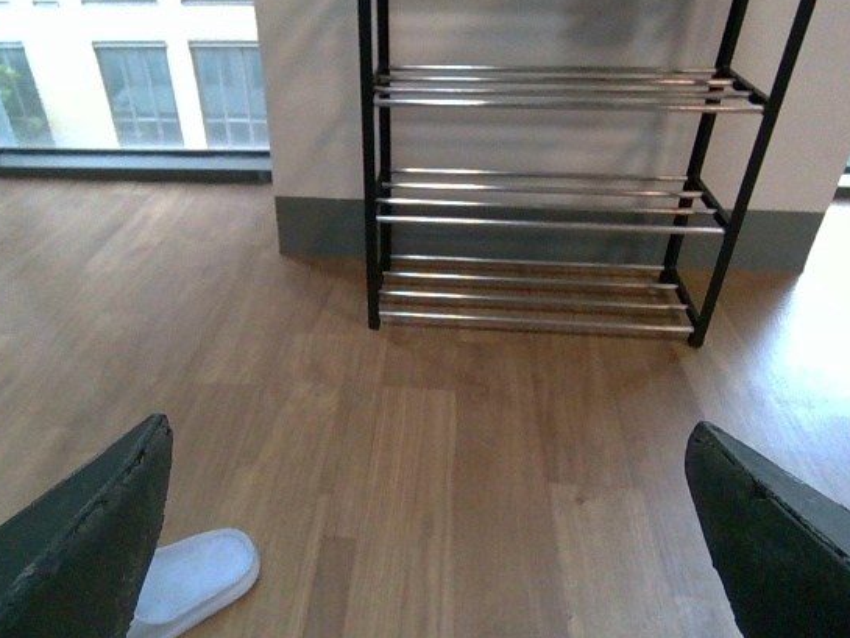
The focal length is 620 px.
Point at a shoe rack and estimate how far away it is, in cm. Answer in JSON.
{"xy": [415, 289], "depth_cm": 108.0}
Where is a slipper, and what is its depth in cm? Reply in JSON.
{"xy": [203, 571], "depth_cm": 61.9}
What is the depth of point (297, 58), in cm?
100.5
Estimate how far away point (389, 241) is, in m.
1.160
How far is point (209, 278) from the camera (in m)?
1.108
